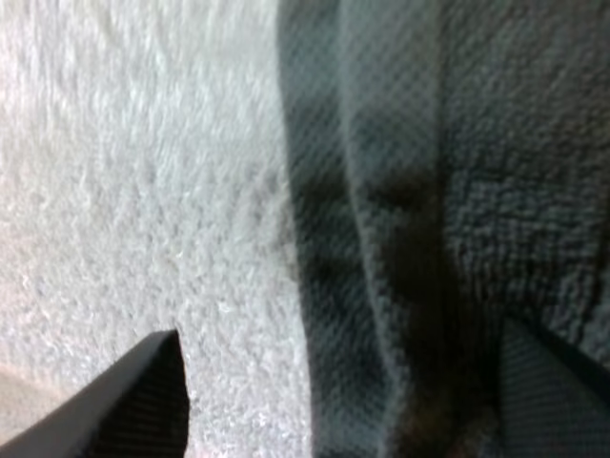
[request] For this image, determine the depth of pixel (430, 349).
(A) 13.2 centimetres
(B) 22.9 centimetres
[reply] A
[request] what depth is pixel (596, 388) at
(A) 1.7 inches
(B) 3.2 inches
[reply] B
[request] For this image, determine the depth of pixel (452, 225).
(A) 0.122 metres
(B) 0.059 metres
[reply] A
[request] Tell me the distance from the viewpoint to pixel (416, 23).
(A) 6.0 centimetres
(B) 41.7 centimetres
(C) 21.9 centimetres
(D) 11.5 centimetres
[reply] D
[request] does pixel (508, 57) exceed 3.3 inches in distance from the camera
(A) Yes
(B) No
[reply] A
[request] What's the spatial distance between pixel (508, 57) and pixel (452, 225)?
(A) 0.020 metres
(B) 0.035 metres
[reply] B
